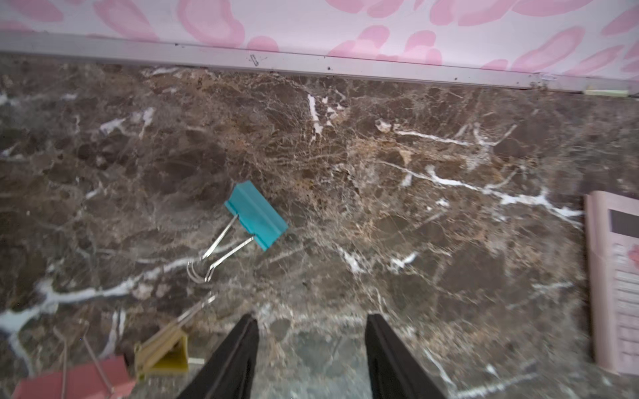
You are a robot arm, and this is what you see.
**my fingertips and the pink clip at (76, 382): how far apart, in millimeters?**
about 154 millimetres

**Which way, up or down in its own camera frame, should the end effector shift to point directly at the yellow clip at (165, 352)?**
down

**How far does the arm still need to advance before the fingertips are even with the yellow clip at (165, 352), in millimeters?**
about 16 millimetres

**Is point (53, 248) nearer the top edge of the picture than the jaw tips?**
yes

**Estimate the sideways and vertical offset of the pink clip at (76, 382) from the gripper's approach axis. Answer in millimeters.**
140 millimetres left; 64 millimetres down

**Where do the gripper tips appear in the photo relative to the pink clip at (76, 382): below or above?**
above

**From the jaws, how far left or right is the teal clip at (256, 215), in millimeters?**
44 millimetres left

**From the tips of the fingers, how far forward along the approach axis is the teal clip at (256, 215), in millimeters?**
about 91 millimetres

